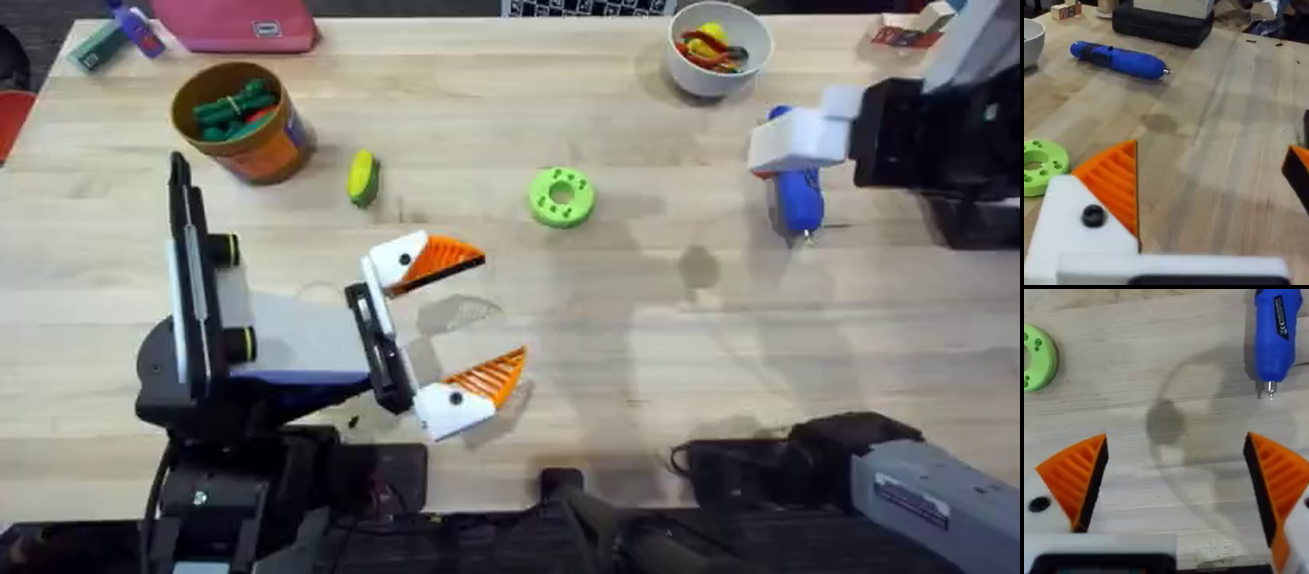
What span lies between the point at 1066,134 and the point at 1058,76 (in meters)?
0.19

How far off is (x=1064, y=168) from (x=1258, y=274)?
31.5cm

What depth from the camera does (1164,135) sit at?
19.47 inches

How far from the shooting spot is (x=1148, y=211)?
0.37 metres

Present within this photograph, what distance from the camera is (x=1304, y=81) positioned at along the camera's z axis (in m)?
0.71

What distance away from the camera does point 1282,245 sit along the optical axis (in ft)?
1.18

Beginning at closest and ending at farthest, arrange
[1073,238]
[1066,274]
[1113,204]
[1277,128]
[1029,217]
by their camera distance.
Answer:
[1066,274]
[1073,238]
[1113,204]
[1029,217]
[1277,128]

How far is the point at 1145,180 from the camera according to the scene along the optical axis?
0.41m

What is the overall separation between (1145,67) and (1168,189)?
0.946 feet

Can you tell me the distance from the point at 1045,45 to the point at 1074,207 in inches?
27.06

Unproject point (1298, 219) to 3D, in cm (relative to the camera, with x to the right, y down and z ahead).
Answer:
(15.0, 8.9, 39.3)

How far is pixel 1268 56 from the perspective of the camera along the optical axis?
0.81 meters

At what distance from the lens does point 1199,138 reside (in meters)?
0.50

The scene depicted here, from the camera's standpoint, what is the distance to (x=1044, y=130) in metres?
0.47

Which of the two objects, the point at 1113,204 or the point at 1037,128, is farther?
the point at 1037,128

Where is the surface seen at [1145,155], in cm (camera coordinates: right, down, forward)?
(-3.0, 1.7, 45.1)

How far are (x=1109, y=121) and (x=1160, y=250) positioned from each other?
0.791 feet

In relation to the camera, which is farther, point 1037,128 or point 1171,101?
point 1171,101

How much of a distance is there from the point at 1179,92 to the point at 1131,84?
3.61 inches

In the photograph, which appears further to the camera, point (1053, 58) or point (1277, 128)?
point (1053, 58)

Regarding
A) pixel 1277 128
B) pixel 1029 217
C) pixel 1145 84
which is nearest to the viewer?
pixel 1029 217

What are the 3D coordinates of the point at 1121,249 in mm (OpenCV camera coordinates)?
(-16, 39, 118)

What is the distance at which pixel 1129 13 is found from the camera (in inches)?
31.51
